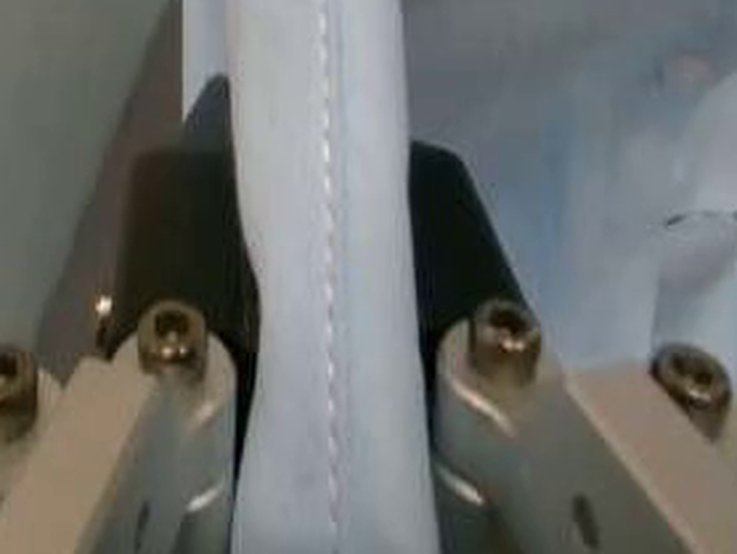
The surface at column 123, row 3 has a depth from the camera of 71 centimeters.
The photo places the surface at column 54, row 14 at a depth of 62 centimeters.
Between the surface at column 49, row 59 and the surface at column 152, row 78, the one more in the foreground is the surface at column 49, row 59.
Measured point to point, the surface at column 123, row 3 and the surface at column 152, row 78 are 6 centimeters apart.
